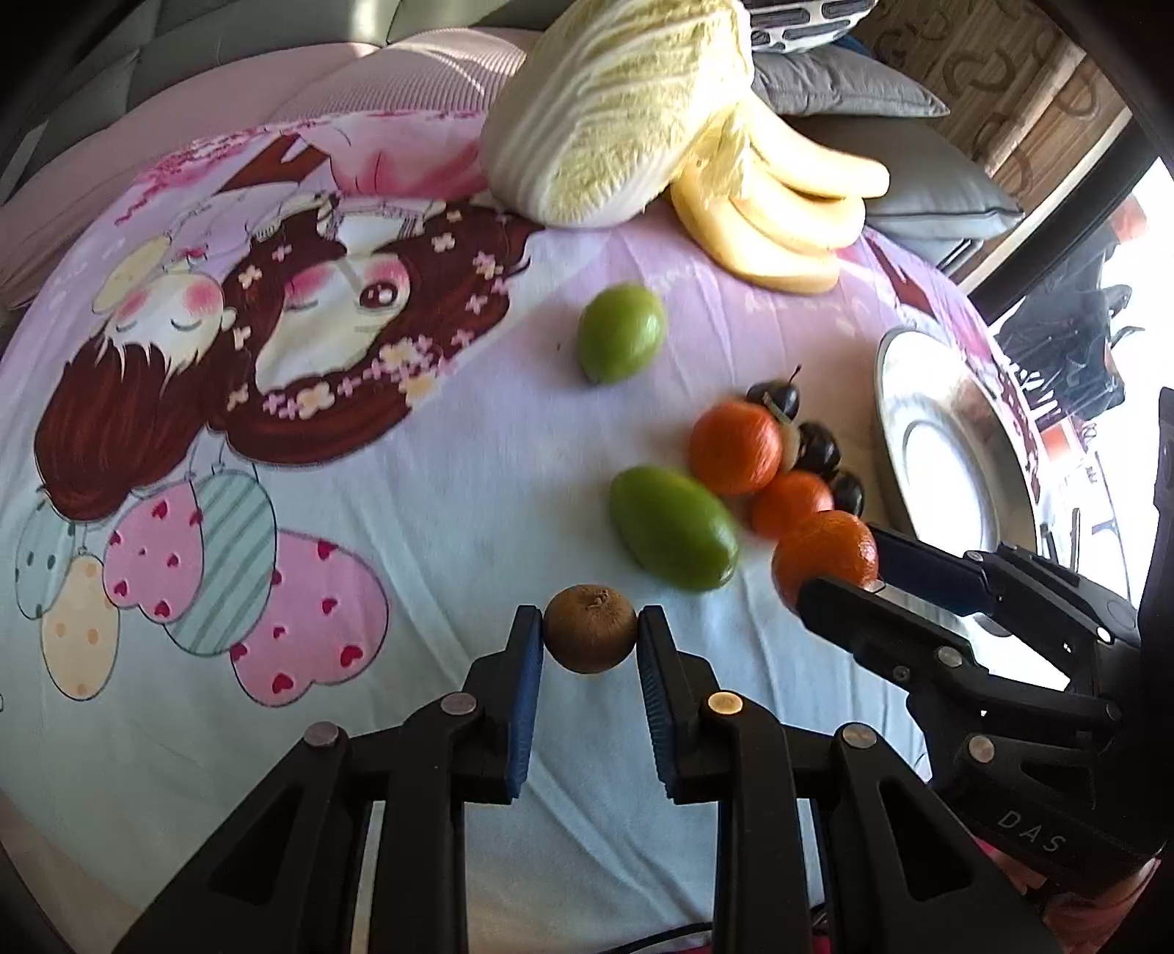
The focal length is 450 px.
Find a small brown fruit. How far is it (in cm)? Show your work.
Position in the image: (588, 624)
Endpoints: (590, 585), (590, 674)
Apparent span = 674 - 585 = 89 px
Physical span ~ 2.4 cm
Distance from the camera = focal length * physical span / apparent span = 450 * 2.4 / 89 = 12.1 cm
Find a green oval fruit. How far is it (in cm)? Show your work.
Position in the image: (679, 531)
Endpoints: (610, 492), (736, 561)
Apparent span = sqrt((736 - 610)**2 + (561 - 492)**2) = 144 px
Physical span ~ 5.4 cm
Distance from the camera = focal length * physical span / apparent span = 450 * 5.4 / 144 = 16.9 cm
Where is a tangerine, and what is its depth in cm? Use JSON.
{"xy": [735, 442], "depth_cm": 17.3}
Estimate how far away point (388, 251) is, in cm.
19.6
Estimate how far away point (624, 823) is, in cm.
13.4
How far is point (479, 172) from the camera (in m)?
0.244
